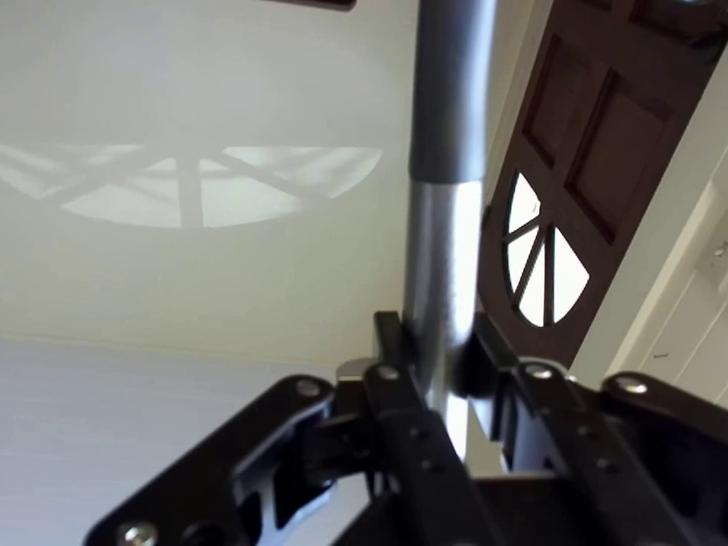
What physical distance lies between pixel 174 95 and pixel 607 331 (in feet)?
5.241

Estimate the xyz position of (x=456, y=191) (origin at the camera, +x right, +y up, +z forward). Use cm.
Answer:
(2.3, 2.0, 14.1)

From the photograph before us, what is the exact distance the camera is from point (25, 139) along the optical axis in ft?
6.704

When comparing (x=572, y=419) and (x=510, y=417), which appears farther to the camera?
(x=510, y=417)

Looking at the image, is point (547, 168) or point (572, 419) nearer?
point (572, 419)

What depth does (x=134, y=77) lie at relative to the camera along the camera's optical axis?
191.4cm

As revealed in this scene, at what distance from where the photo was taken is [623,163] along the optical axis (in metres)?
1.283

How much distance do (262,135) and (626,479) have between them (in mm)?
2072

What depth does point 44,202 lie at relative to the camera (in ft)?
7.188

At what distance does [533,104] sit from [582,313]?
0.799 meters

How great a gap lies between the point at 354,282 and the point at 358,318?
19.7 centimetres

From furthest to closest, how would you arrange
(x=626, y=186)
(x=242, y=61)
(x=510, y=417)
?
(x=242, y=61), (x=626, y=186), (x=510, y=417)

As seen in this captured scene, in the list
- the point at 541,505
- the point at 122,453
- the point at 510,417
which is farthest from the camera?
the point at 122,453

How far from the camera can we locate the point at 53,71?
1902 mm

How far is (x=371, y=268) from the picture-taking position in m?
2.376

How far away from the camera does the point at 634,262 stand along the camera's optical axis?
111.1 centimetres

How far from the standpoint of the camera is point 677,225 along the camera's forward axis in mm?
999

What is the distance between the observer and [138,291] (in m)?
2.436

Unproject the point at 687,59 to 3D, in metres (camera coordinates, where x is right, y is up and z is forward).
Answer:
(0.596, 0.395, 1.066)

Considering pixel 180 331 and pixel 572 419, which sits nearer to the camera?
pixel 572 419

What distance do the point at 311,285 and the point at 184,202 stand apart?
0.635 metres

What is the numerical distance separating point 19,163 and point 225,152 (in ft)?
2.684

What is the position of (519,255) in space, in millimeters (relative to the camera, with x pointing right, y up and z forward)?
(489, 56, 1785)
